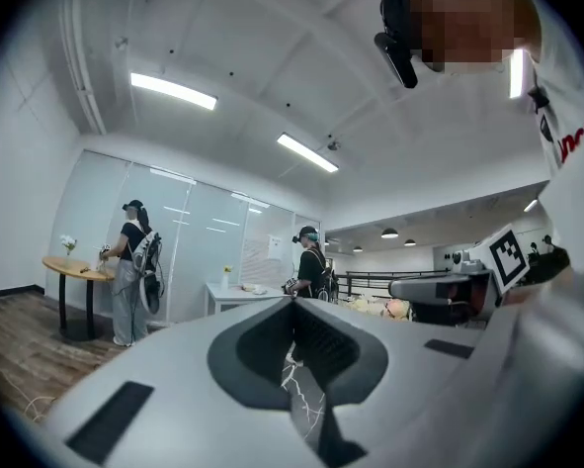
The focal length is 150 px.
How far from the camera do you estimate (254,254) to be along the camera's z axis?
9.194ft

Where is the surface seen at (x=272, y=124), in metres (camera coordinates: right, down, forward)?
(-0.373, -2.093, 2.412)

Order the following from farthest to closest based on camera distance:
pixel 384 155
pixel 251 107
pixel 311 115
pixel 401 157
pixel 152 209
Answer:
pixel 384 155
pixel 401 157
pixel 311 115
pixel 251 107
pixel 152 209

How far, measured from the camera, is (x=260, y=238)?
2.924 metres

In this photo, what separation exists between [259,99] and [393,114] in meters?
2.436

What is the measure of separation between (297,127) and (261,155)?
43.22 inches

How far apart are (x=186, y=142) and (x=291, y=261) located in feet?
10.681

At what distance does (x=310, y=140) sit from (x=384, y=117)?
60.94 inches

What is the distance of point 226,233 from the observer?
8.326 feet

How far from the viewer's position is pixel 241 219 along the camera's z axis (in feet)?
8.990

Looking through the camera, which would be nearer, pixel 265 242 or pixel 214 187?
pixel 214 187

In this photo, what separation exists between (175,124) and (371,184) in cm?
438.4

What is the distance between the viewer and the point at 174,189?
6.691 feet

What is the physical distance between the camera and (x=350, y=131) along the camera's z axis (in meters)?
2.511

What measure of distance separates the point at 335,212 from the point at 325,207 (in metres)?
0.440

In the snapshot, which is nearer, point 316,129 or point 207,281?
point 207,281

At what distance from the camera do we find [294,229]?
347.7 cm

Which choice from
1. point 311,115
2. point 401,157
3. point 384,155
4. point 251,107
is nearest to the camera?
point 251,107

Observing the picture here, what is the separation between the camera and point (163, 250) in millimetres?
1867

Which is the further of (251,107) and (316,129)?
(316,129)

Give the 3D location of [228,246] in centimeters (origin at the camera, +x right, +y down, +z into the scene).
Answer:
(-112.5, 23.7, 252.9)

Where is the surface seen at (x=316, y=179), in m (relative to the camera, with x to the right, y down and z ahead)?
(0.722, -1.574, 4.114)

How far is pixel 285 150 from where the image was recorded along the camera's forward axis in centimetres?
308.2
